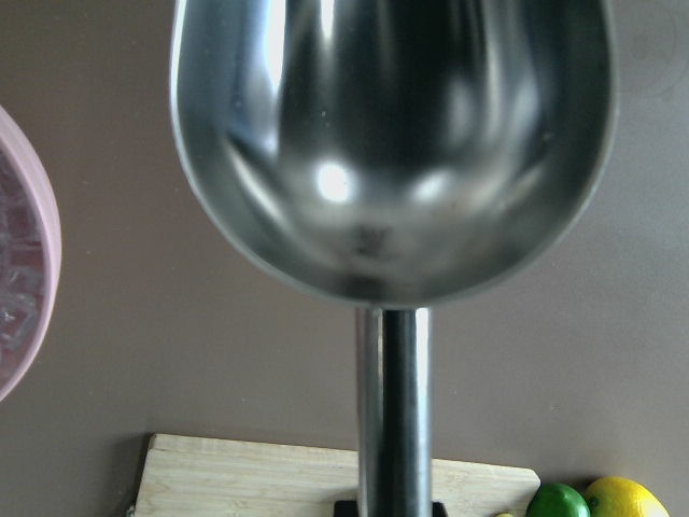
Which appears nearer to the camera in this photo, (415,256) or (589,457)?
(415,256)

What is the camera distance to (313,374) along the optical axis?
367mm

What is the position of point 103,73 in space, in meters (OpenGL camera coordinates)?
(-0.131, 0.100, -0.270)

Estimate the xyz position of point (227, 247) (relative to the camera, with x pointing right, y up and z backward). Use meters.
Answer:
(-0.076, 0.006, -0.319)

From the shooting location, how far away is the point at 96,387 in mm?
334

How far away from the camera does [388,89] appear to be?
0.472 feet

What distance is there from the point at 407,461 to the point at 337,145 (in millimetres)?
85

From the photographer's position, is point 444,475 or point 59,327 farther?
point 444,475

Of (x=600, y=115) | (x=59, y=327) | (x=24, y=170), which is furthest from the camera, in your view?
(x=59, y=327)

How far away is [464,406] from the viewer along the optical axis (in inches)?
16.08

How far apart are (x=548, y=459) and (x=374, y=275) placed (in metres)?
0.413

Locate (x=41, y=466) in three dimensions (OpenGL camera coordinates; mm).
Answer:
(-213, -147, -346)

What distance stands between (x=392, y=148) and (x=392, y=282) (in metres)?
0.044

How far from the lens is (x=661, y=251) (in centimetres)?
39.6

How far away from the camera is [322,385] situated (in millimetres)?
372

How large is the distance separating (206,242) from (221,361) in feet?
0.288

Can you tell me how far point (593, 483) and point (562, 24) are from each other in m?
0.459

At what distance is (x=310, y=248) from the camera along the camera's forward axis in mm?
129

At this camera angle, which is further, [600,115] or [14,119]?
[14,119]

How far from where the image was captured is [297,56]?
140mm

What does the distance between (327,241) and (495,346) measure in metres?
0.299

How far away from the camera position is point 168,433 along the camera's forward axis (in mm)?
358

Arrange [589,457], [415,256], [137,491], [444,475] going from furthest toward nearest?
[589,457] → [444,475] → [137,491] → [415,256]
